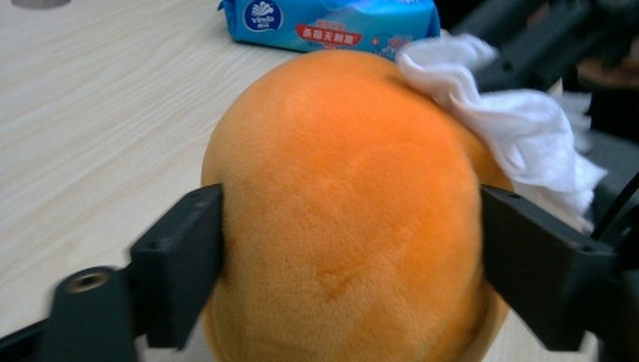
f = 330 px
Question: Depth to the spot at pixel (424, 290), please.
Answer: Approximately 73 mm.

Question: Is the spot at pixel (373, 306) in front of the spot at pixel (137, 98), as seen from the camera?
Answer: Yes.

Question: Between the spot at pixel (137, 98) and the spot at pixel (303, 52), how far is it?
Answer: Approximately 157 mm.

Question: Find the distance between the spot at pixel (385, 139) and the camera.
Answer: Approximately 77 mm.

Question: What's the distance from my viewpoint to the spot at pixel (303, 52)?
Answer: Approximately 322 mm.

